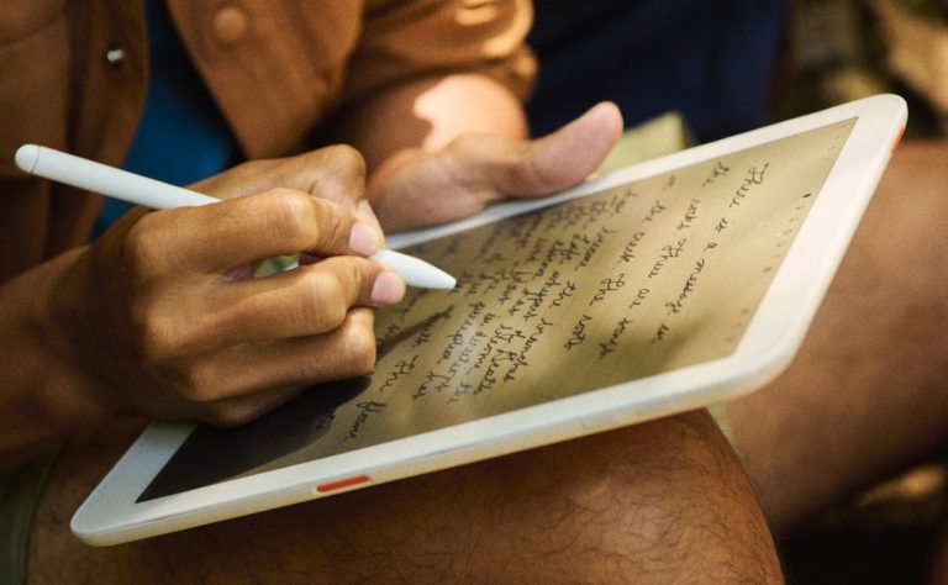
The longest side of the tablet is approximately 29.1 centimetres.
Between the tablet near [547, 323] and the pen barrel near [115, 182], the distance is 14.8 centimetres.
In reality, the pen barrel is 0.9 centimetres wide.
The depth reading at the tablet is 50.0 centimetres.
